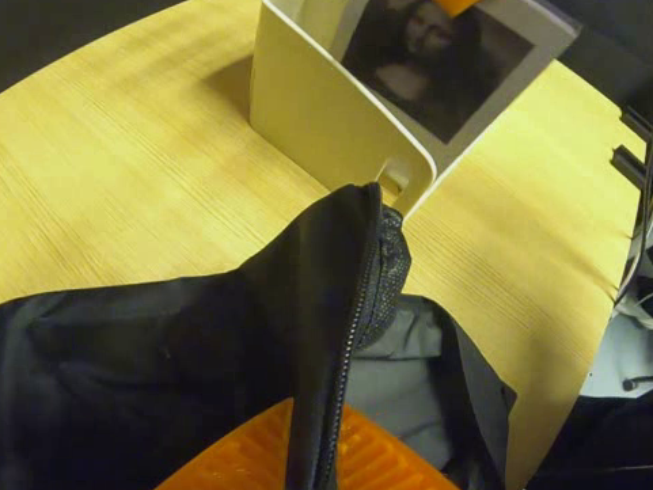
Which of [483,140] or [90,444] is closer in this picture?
[90,444]

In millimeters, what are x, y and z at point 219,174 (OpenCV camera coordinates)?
(-115, -86, 450)

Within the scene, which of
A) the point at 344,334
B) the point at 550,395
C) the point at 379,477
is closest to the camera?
the point at 379,477

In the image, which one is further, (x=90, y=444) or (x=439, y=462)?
(x=439, y=462)

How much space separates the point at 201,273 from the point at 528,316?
0.366 meters

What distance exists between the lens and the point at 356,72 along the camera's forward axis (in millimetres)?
365

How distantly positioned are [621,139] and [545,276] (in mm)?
464

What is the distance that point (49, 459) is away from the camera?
0.235 meters

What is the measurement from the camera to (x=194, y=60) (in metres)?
0.517

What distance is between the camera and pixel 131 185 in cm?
42.2

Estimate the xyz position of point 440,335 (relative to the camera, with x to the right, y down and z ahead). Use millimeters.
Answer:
(102, 92, 370)

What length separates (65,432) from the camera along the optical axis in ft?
0.825

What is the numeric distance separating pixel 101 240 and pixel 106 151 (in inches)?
4.96

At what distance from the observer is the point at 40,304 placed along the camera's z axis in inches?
11.59

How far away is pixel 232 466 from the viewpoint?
9.7 centimetres

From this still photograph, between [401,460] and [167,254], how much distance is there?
0.347 m

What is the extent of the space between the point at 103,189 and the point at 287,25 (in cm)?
26.5

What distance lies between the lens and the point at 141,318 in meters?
0.322

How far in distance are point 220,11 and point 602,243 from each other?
2.306 ft

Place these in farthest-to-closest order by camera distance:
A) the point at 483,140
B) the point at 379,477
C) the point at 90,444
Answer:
the point at 483,140, the point at 90,444, the point at 379,477

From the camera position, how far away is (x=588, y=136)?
660 mm

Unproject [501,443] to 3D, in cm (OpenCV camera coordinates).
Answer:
(16.1, 20.5, 33.6)

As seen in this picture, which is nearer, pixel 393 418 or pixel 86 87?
pixel 393 418
